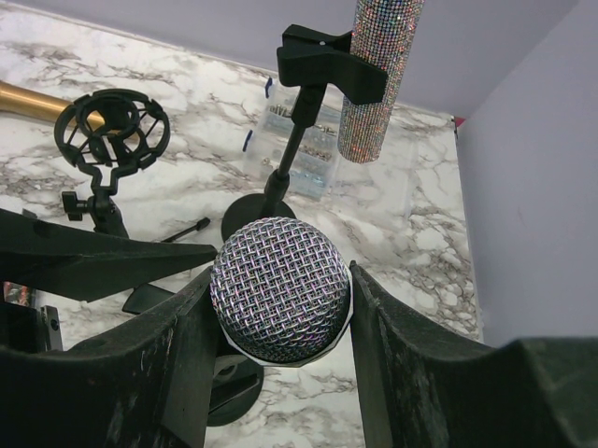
### Is the grey microphone seen at x=281, y=288 small enough across to fit a 7.4 centimetres opening?
yes

### The sequinned cylindrical microphone seen at x=385, y=27 or the grey microphone seen at x=281, y=288: which one is farther away from the camera?
the sequinned cylindrical microphone

### Taking depth into account, what's the distance between the sequinned cylindrical microphone seen at x=385, y=27 and the grey microphone seen at x=281, y=288? Round it.
19 centimetres

